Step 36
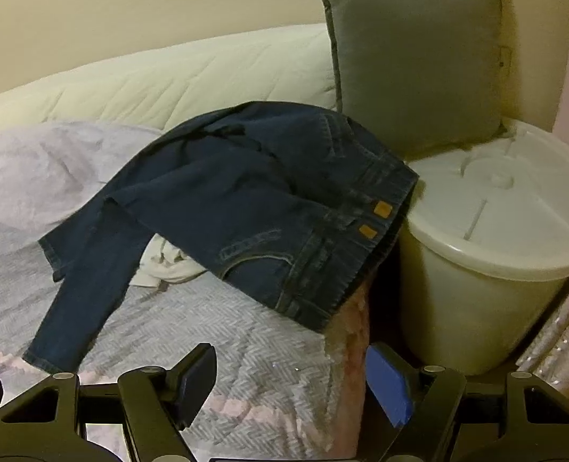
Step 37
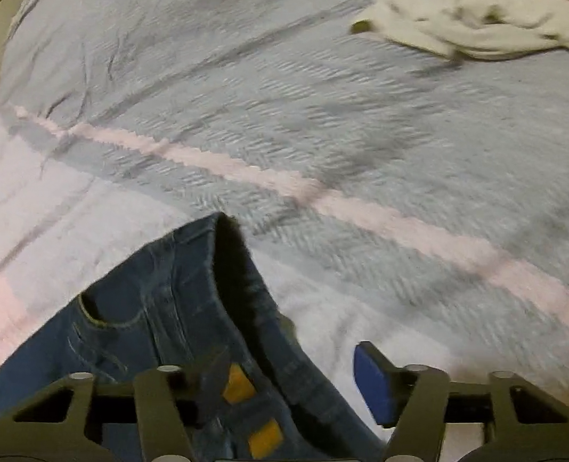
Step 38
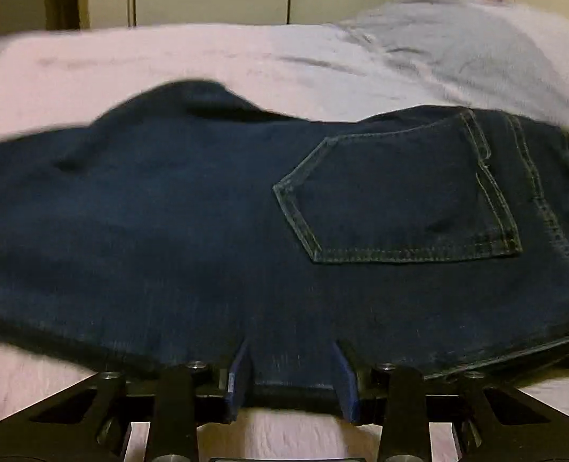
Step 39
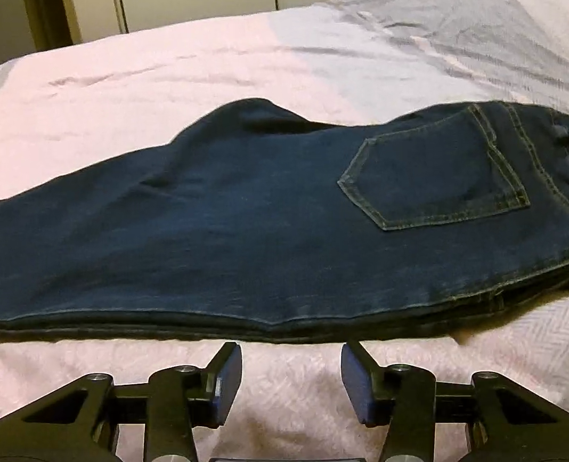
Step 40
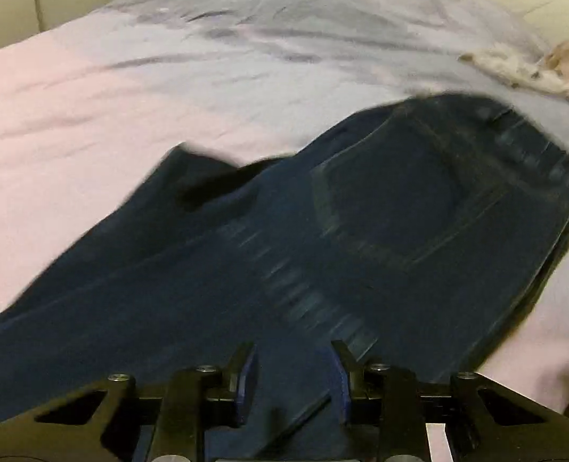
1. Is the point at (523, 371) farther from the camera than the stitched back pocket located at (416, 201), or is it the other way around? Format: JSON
{"value": "stitched back pocket located at (416, 201)"}
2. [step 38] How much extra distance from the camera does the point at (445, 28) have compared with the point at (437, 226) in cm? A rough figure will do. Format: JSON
{"value_cm": 59}
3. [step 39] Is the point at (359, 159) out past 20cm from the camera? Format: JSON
{"value": true}
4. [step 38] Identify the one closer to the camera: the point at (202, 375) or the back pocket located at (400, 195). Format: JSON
{"value": "point at (202, 375)"}
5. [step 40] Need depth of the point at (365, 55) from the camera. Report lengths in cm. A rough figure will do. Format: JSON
{"value_cm": 62}
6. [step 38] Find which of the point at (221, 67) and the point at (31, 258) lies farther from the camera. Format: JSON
{"value": "point at (221, 67)"}
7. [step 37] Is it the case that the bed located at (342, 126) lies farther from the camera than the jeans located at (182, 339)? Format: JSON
{"value": true}
